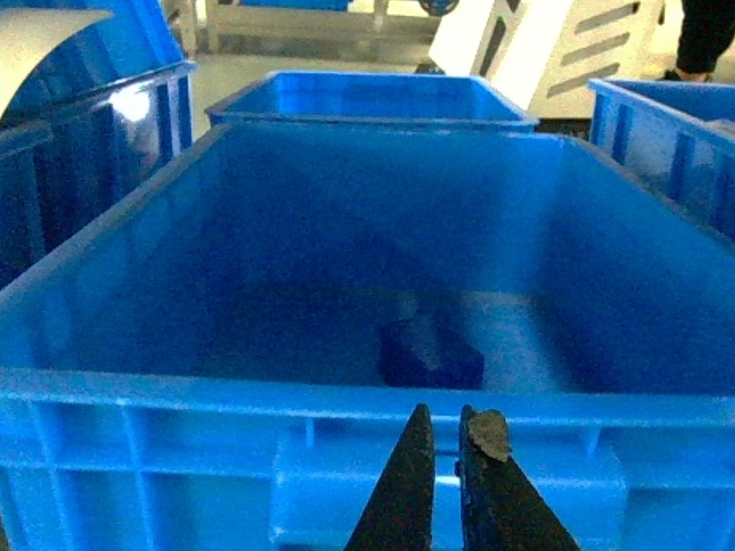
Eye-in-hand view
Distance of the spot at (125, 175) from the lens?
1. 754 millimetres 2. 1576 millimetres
1.
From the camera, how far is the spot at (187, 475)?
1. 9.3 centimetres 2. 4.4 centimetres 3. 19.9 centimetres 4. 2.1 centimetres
3.
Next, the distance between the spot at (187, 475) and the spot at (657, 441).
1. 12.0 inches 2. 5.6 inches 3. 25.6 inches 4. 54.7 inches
2.
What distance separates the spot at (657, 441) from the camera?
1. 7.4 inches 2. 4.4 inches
1.
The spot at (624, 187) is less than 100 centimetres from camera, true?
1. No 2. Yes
2.
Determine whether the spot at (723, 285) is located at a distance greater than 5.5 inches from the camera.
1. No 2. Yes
2.
